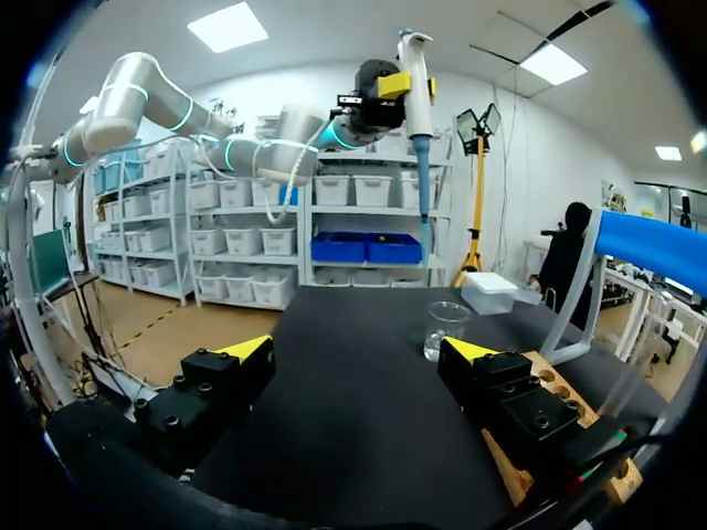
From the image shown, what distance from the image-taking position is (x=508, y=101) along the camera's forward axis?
6.258ft

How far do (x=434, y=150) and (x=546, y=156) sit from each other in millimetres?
1911

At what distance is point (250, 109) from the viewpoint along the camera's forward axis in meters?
1.99

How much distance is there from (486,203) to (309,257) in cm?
188.9

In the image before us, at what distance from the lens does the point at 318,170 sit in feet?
6.55

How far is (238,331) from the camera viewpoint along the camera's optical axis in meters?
1.62

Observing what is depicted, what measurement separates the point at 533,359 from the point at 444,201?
2.11 metres

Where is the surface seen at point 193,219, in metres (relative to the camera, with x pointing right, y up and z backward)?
(-1.804, 0.427, -2.077)

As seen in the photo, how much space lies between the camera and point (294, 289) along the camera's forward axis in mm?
2079

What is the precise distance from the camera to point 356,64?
1.88 meters

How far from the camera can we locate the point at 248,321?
179.3 centimetres

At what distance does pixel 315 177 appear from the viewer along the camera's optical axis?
1.70 metres

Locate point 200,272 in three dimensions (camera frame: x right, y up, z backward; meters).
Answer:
(-1.595, -0.144, -1.971)

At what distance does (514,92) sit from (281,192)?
3009 millimetres

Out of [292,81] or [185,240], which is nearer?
[292,81]

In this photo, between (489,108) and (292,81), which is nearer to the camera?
(489,108)

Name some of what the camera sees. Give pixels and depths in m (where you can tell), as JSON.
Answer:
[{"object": "pipette", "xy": [418, 88], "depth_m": 0.182}, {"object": "beaker", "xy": [445, 329]}]
